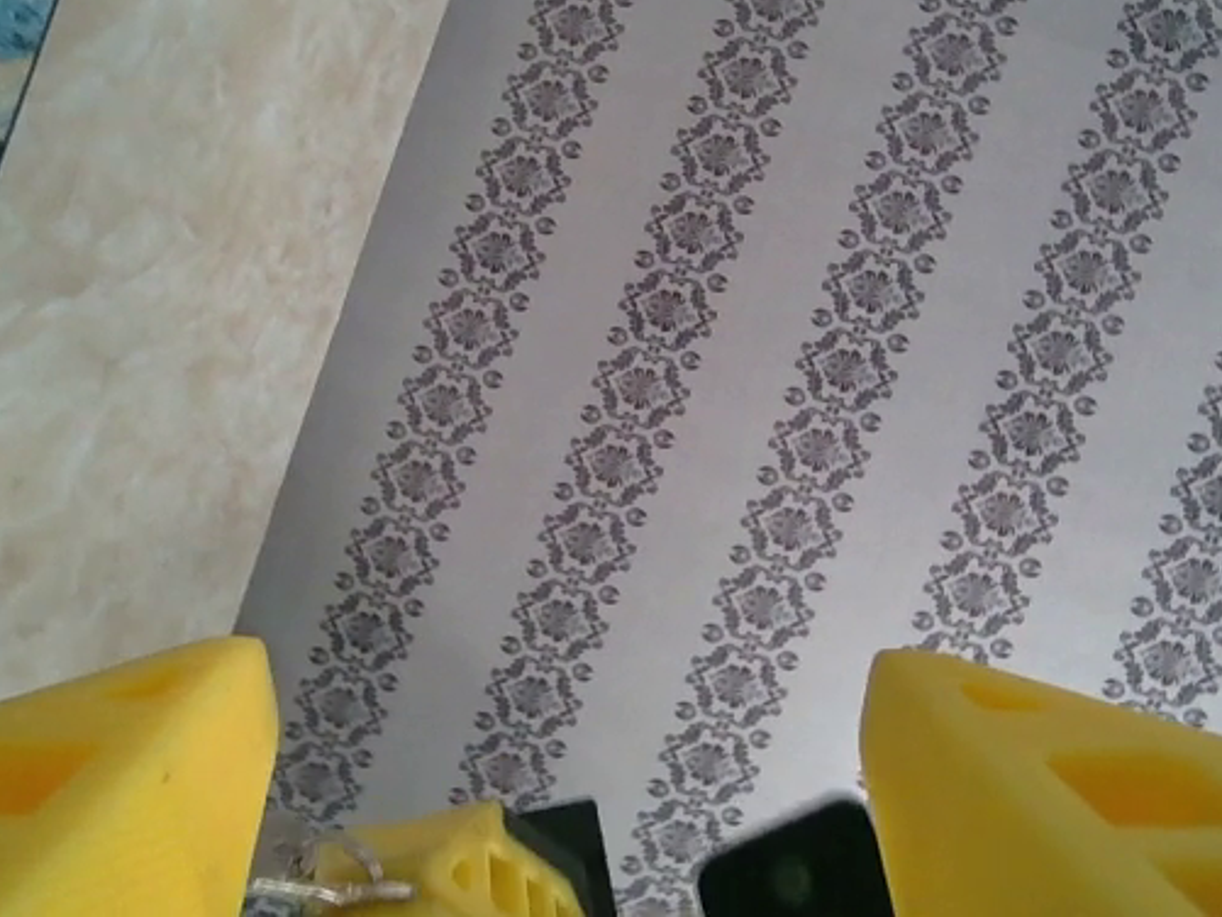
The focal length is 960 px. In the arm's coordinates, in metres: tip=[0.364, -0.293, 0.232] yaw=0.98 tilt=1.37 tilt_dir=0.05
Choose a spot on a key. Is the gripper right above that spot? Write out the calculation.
Key: at (337, 874)
Going straight down, the gripper lands: left of the picture
Gap right in the picture ≈ -0.043 m (measured in the arm's xy plane; from this camera angle, the point appears right of the landing spot)
Gap up in the picture ≈ -0.054 m
Picture right, in the arm's axes = (cos(yaw), sin(yaw)) = (cos(0.98), sin(0.98)) = (0.557, 0.830)
Picture up, in the arm's axes = (-sin(yaw), cos(yaw)) = (-0.830, 0.557)
Move = gap right * picture right + gap up * picture up = -0.043 * (0.557, 0.830) + (-0.054) * (-0.830, 0.557) = (0.021, -0.066) m
Goal = tip + move = (0.364, -0.293) + (0.021, -0.066) = (0.385, -0.359) m
Length of the move = sqrt(0.021^2 + (-0.066)^2) = 0.069 m
Lined up (within 0.02 m)? 0.069 >= 0.02, so no
